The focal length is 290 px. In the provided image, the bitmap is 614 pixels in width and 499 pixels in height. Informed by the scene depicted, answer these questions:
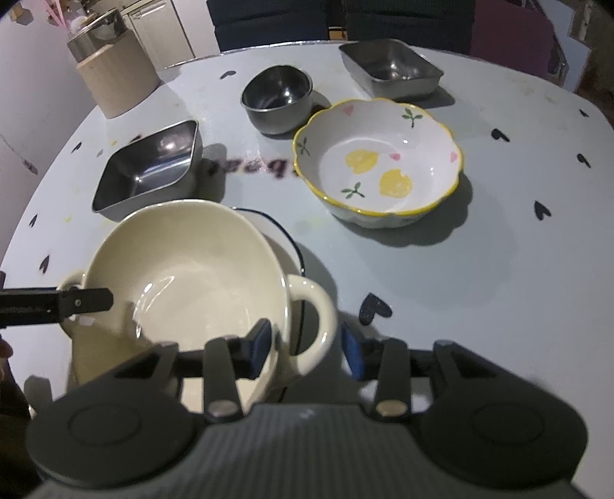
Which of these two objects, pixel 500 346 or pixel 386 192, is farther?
pixel 386 192

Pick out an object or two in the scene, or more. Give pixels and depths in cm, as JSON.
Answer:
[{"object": "beige cylindrical canister", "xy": [117, 77], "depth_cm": 36.4}, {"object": "round steel bowl", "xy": [276, 98], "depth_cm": 34.5}]

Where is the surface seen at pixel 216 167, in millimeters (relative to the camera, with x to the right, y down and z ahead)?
(-110, -113, 313)

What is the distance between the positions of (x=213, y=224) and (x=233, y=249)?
0.89 inches

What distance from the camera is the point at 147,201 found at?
0.884 ft

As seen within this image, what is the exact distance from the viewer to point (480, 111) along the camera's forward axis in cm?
31.0

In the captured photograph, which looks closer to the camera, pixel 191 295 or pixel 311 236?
pixel 191 295

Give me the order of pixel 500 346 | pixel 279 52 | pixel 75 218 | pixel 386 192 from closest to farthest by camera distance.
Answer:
pixel 500 346 < pixel 386 192 < pixel 75 218 < pixel 279 52

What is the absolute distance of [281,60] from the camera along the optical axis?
1.372ft

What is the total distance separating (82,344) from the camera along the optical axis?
155 mm

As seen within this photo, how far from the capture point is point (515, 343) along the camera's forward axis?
0.191 m

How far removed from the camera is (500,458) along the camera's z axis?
35 mm

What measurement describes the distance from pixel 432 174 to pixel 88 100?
4.152ft

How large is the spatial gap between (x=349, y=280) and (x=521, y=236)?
0.604 feet

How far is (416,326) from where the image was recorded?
8.37 inches

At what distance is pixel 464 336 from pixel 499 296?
0.170 feet

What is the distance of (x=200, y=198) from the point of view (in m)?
0.296

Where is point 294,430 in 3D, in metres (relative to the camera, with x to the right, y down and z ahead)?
(-0.003, 0.034, 0.051)
